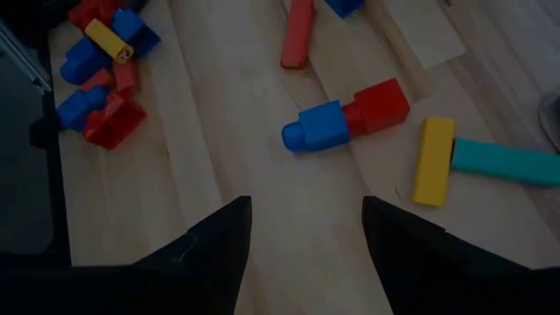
From this vantage point, how far off is the blue-and-red block near (346, 117)? 24.8 cm
Depth estimate for pixel (220, 91), please. 32.2 cm
How far back from the lens is pixel (540, 151)? 21.8 cm
distance camera pixel (346, 205) 25.8 cm
Calculate the distance from pixel (346, 205) to the blue-and-red block near (346, 117). 7.9 cm
